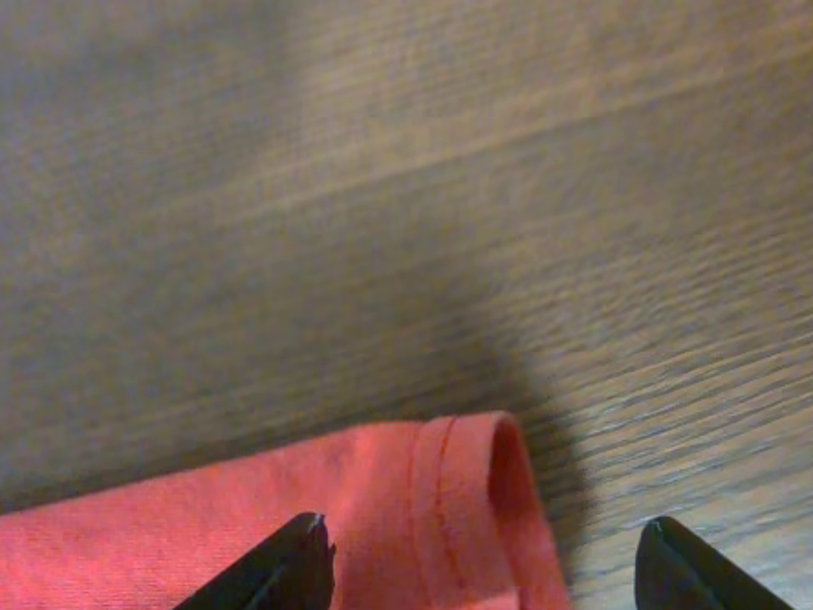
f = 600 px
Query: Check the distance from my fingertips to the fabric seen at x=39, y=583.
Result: roughly 3.3 in
